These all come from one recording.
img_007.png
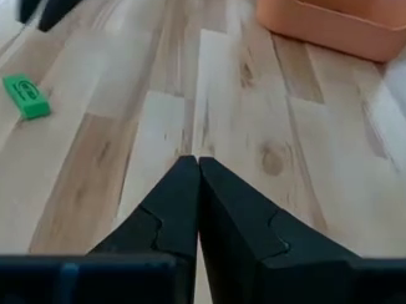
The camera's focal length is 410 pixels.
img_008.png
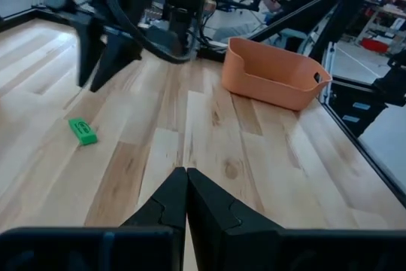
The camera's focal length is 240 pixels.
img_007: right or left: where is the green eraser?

Left.

